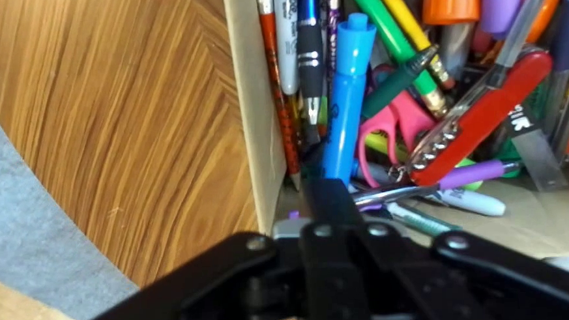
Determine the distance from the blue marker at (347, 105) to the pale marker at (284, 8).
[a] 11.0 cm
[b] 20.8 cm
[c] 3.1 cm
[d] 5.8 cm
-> [d]
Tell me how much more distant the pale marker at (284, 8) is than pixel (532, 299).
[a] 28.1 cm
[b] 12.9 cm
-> [b]
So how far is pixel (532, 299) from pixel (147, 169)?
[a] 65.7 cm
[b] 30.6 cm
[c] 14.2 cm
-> [b]
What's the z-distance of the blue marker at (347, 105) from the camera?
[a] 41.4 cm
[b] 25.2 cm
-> [b]
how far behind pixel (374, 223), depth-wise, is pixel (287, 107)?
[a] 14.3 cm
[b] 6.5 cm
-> [a]
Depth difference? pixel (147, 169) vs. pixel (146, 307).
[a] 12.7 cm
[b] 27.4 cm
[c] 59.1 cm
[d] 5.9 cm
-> [b]
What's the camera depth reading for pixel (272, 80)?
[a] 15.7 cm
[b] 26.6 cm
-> [b]
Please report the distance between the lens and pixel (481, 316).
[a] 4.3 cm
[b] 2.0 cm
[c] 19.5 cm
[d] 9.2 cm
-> [d]
